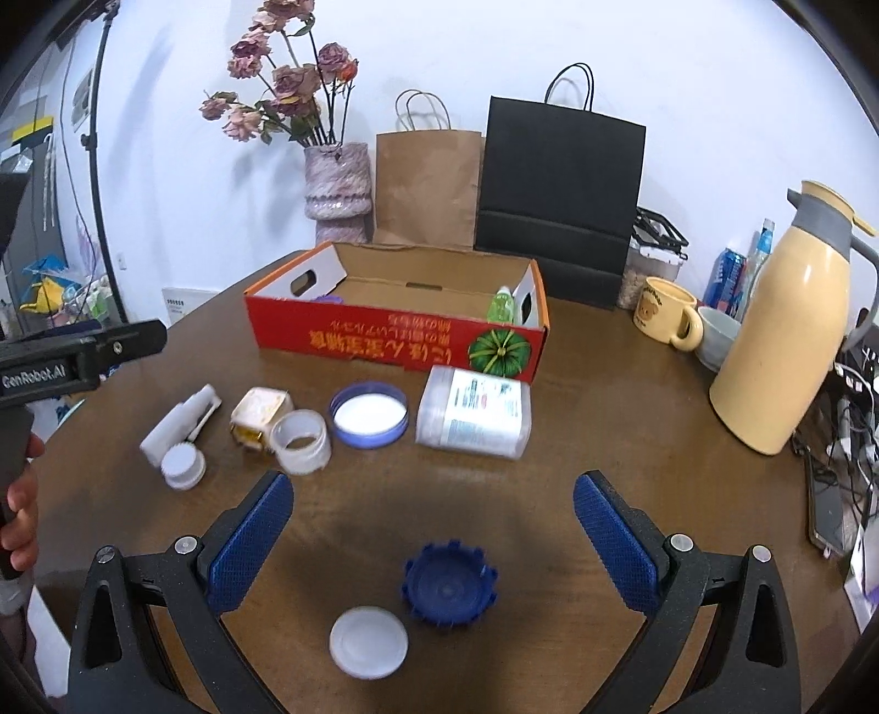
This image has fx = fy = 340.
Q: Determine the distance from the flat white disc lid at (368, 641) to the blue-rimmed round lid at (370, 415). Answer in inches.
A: They're about 7.4 in apart.
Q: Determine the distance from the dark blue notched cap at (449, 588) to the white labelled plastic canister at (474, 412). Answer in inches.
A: They're about 4.8 in apart.
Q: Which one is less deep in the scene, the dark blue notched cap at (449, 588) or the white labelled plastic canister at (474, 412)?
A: The dark blue notched cap is closer.
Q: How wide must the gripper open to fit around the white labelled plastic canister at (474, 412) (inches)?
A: roughly 3.3 in
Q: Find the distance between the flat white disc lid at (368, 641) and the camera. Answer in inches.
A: Roughly 5.2 in.
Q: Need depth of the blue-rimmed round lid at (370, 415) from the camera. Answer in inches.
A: The depth is 11.3 in.
